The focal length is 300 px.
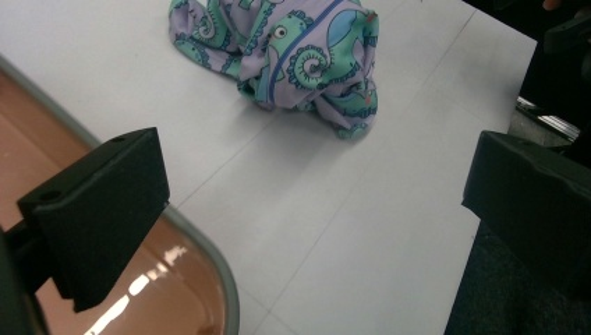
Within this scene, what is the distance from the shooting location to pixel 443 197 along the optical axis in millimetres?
270

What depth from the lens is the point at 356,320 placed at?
0.643 feet

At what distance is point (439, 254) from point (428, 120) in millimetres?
147

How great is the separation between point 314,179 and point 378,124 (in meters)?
0.099

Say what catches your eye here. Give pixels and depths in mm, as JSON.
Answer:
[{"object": "cloth", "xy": [293, 57], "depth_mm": 200}]

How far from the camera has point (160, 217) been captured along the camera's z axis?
0.418ft

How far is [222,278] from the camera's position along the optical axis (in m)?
0.113

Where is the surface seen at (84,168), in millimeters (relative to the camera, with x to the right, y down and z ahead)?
(-45, 0, 65)

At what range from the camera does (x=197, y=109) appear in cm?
25.5

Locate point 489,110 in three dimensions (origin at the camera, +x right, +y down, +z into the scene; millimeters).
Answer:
(233, -66, 356)

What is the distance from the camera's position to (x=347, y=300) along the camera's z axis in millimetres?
201

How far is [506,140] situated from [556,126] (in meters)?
1.817

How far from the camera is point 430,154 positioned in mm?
294

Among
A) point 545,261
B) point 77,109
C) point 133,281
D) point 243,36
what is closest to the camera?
point 545,261

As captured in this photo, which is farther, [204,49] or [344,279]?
[204,49]

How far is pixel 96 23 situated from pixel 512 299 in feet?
1.405

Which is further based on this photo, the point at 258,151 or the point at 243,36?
the point at 243,36

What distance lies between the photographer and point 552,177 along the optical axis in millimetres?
63
